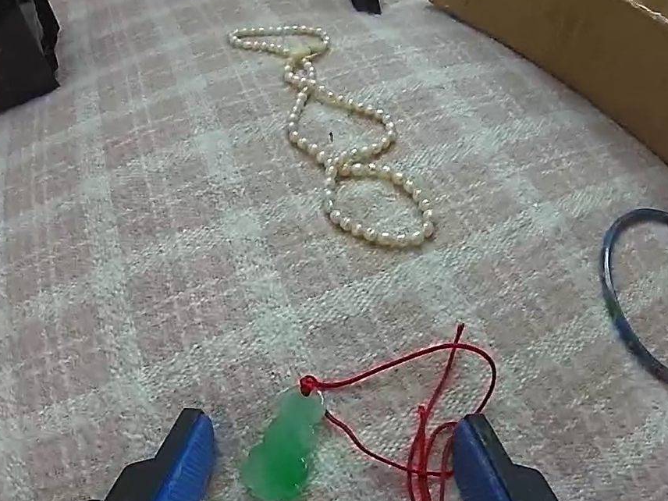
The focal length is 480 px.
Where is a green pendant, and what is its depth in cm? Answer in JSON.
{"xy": [277, 466], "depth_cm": 11.3}
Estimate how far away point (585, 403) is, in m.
0.123
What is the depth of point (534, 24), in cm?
17.6
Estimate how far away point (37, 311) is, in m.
0.136
